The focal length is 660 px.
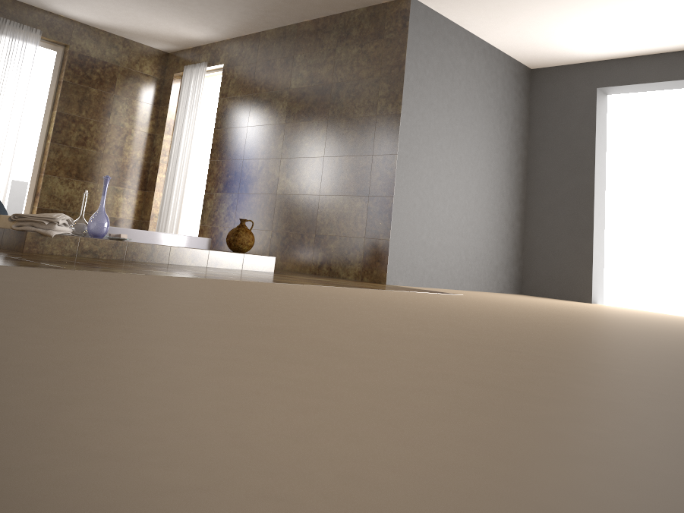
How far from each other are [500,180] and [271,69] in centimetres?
265

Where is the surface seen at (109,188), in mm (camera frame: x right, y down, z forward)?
(-2726, -788, 7672)

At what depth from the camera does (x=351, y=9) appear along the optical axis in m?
5.93

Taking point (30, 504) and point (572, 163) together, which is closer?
point (30, 504)

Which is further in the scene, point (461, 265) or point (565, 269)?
point (565, 269)

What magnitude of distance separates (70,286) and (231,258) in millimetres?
3087

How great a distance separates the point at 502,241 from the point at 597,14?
8.04 feet

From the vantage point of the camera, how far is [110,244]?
431cm

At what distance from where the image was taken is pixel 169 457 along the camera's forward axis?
0.54m

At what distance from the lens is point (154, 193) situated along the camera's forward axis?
25.9 ft

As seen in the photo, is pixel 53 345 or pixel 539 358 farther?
pixel 539 358

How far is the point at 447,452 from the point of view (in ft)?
2.13

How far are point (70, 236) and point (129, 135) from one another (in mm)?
3999

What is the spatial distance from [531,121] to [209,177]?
3634 millimetres

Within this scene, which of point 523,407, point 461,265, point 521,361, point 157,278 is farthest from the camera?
point 461,265

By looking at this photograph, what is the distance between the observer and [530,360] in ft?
4.71

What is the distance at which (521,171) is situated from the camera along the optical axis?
23.4 feet

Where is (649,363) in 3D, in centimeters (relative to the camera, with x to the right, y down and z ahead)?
(73, 24, 165)

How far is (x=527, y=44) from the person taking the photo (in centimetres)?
642

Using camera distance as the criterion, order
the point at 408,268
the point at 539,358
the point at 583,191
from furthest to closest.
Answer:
the point at 583,191 → the point at 408,268 → the point at 539,358

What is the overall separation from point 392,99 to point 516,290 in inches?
106

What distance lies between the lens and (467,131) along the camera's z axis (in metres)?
6.28

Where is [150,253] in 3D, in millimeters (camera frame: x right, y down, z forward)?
(-1299, -23, 4533)
